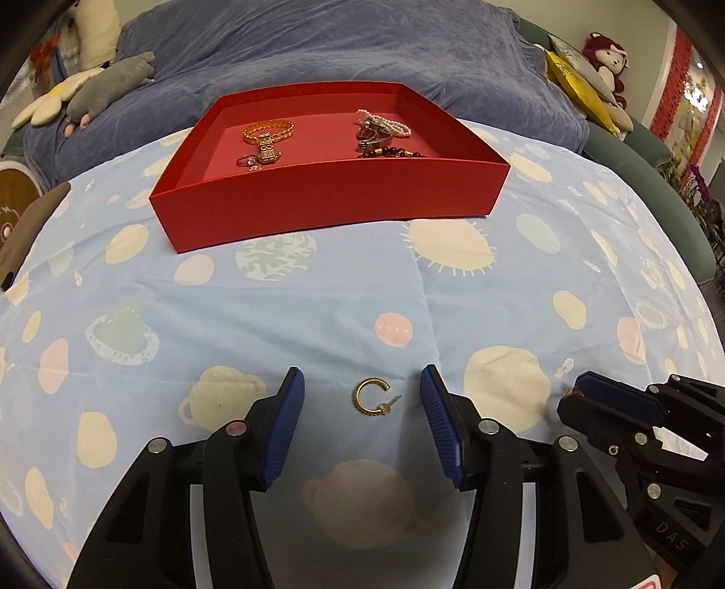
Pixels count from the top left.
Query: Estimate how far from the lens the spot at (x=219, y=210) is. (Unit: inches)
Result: 5.7
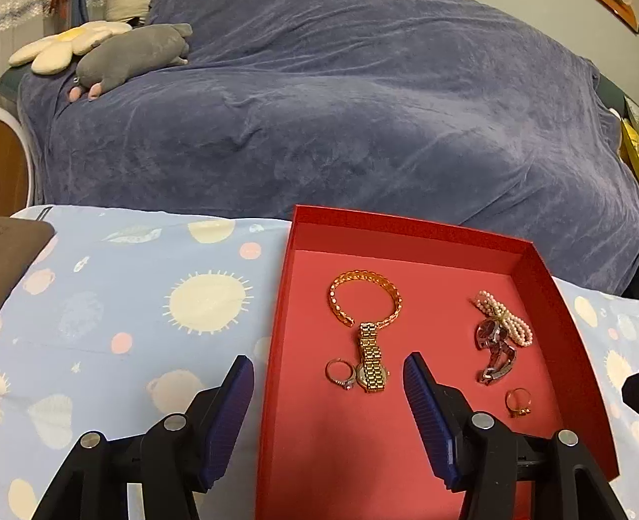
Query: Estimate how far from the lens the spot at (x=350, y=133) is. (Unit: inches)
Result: 24.9
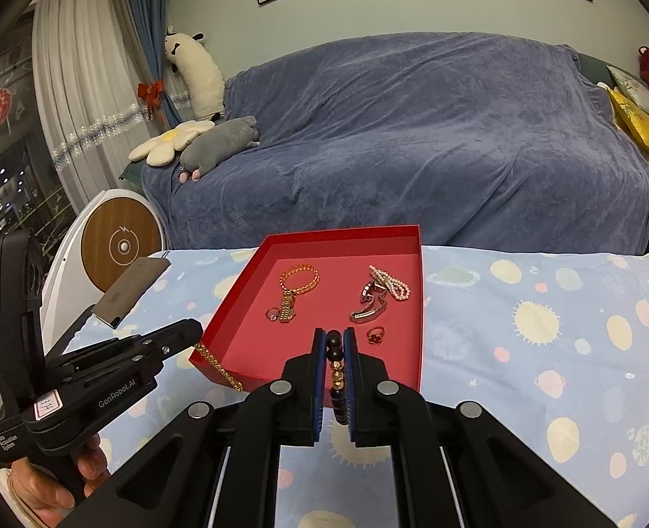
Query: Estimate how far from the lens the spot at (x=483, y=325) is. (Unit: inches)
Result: 10.0
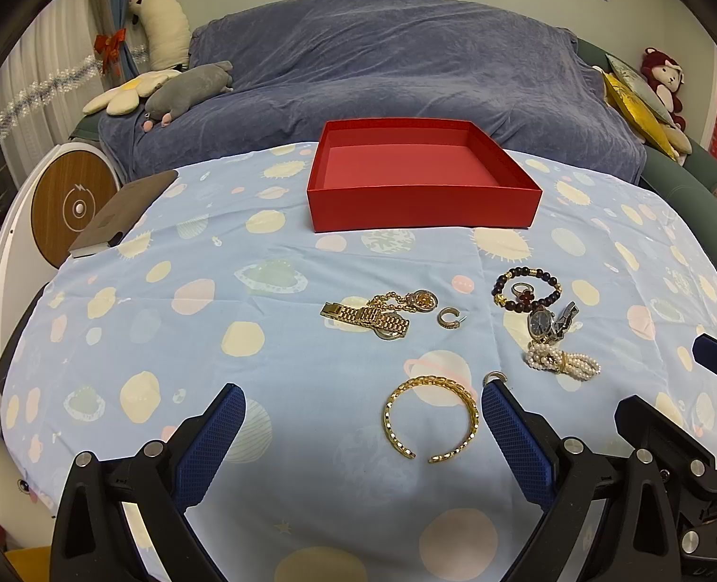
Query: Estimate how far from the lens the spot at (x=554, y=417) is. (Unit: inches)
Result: 6.1
